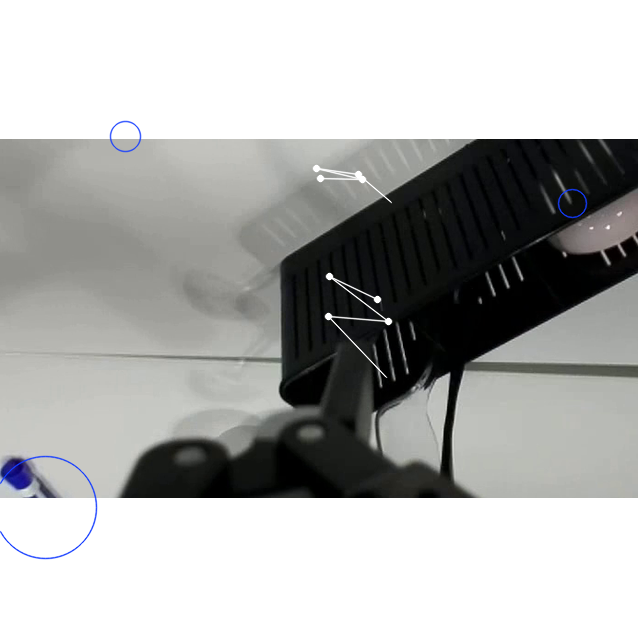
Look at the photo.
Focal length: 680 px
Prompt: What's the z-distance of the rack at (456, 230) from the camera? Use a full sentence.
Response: In camera coordinates, the rack at (456, 230) has a depth of 37.1 cm.

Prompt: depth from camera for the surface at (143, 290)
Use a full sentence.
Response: The camera is separated from the surface at (143, 290) by 49.4 cm.

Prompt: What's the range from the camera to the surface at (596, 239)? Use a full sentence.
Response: In camera coordinates, the surface at (596, 239) has a depth of 36.0 cm.

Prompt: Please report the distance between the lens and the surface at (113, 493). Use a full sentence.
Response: The surface at (113, 493) is at a depth of 69.8 cm.

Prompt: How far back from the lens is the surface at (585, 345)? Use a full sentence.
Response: Seen from the camera, the surface at (585, 345) lies at a depth of 59.0 cm.

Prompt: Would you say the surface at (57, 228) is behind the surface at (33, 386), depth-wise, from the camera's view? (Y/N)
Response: N

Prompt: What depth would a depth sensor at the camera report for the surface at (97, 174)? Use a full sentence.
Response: As far as I can tell, the surface at (97, 174) is 41.9 cm from the camera.

